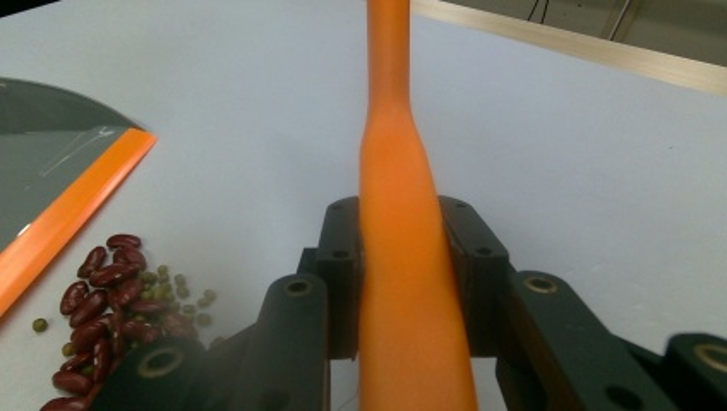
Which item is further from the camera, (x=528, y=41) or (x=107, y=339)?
(x=528, y=41)

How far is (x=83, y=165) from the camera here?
0.708 feet

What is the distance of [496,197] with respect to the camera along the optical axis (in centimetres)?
19.5

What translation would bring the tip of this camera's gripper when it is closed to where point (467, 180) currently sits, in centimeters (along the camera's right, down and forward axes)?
(4.8, -2.0, 9.2)

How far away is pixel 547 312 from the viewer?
0.201ft

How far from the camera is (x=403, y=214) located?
3.60 inches

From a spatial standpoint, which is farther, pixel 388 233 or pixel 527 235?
pixel 527 235

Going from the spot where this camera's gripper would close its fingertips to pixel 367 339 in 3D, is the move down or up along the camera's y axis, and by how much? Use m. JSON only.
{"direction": "down", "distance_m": 0.020}

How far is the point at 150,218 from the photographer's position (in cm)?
18.8

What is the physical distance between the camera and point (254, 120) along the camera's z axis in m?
0.24

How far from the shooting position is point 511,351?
0.229 ft

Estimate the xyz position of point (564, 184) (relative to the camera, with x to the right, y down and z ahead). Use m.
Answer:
(0.109, -0.011, 0.201)

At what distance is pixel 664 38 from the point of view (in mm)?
1099

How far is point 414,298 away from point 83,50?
37.7 cm

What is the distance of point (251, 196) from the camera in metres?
0.20

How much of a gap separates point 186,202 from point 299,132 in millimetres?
80

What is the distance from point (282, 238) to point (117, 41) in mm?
283

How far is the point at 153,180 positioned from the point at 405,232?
0.571 ft

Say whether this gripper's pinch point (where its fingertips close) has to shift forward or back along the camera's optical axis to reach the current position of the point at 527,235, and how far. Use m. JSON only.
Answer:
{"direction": "forward", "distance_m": 0.066}

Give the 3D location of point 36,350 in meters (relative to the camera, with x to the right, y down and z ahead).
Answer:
(-0.126, 0.056, 0.143)

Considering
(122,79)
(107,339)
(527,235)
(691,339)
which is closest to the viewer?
(691,339)

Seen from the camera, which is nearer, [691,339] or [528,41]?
[691,339]

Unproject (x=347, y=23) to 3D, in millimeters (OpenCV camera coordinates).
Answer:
(-15, -169, 344)

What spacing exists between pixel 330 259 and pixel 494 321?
0.04 meters

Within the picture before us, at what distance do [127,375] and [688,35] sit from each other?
4.891ft

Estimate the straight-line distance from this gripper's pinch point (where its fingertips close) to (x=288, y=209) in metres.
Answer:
0.09

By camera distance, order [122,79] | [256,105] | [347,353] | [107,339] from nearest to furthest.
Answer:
[347,353] → [107,339] → [256,105] → [122,79]
